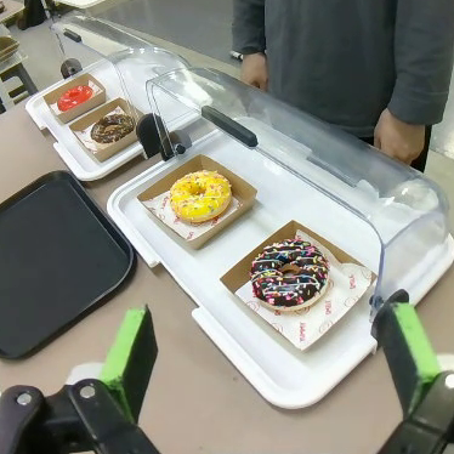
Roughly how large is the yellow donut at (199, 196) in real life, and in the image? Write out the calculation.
True size ≈ 9.1 cm
Edges: (170, 197), (230, 197)
Size in pixels = 230 − 170 = 60 px
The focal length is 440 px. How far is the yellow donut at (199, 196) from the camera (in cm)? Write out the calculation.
Distance from the camera = focal length × true size ÷ size in pixels = 440 × 9.1 ÷ 60 = 66.7 cm
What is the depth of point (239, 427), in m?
0.413
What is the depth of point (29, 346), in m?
0.519
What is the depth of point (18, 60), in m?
2.455
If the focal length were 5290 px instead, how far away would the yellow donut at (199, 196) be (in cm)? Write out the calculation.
Distance from the camera = focal length × true size ÷ size in pixels = 5290 × 9.1 ÷ 60 = 802.3 cm
